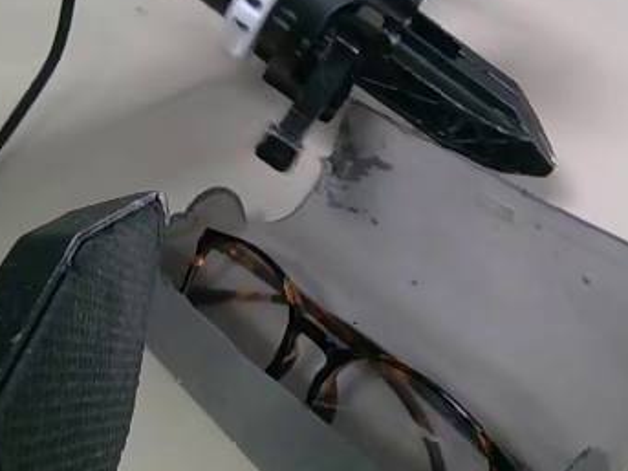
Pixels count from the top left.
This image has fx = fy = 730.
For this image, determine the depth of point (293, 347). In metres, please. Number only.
0.238
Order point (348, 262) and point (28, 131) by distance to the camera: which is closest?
point (348, 262)
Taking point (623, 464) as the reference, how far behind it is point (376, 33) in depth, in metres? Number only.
0.036
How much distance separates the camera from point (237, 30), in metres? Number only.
0.230
